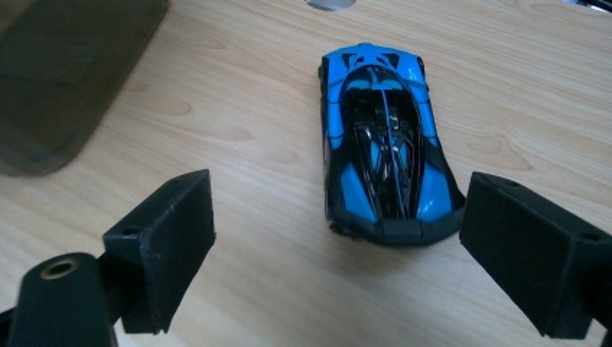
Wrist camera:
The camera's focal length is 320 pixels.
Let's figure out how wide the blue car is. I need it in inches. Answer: 2.5 in.
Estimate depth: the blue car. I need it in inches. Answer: 5.9 in.
